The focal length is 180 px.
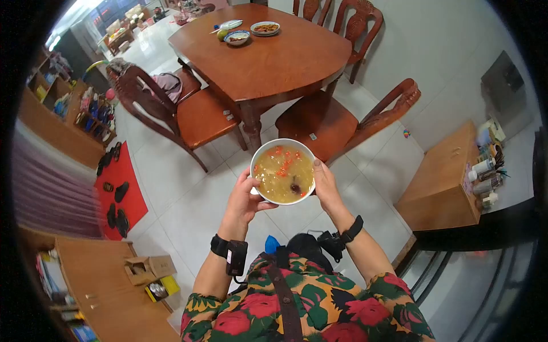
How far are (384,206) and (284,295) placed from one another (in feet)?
4.346

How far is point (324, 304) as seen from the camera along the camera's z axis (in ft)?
0.659

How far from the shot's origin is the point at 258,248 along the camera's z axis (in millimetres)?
1217

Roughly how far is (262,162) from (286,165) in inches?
2.14

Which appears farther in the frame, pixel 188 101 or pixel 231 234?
pixel 188 101

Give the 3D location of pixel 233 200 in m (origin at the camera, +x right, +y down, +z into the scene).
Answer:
(-0.094, 0.061, 0.338)

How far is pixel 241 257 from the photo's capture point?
0.915 feet

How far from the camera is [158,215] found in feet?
3.989

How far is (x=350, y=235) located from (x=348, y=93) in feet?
5.975

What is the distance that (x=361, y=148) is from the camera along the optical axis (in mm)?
1482

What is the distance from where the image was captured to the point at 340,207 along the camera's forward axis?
13.62 inches

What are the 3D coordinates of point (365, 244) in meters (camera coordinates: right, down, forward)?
(0.177, 0.154, 0.311)

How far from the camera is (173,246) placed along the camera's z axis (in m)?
1.145

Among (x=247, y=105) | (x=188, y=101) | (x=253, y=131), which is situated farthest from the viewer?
(x=188, y=101)

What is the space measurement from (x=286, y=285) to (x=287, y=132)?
2.793ft

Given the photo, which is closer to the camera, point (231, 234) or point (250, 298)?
point (250, 298)

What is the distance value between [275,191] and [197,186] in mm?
1101

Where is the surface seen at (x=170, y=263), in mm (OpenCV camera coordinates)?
(-890, 757, 1068)

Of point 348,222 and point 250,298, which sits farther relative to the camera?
point 348,222

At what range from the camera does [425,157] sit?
151.4 cm

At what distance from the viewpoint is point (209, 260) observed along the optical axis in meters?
0.290

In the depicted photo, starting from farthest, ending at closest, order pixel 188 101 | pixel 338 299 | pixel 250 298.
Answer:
pixel 188 101 → pixel 250 298 → pixel 338 299

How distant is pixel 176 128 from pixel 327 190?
116.0 cm
